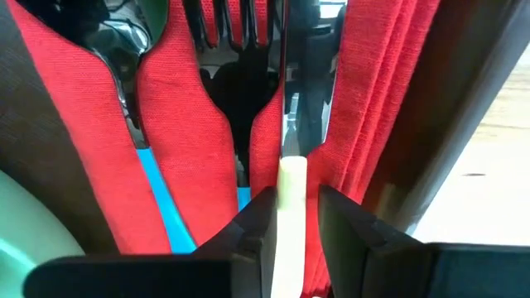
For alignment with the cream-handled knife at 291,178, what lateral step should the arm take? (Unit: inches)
Left by 0.1 inches
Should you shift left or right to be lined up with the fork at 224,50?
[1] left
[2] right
[1]
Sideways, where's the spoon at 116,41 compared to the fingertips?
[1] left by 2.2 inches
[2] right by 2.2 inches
[1]
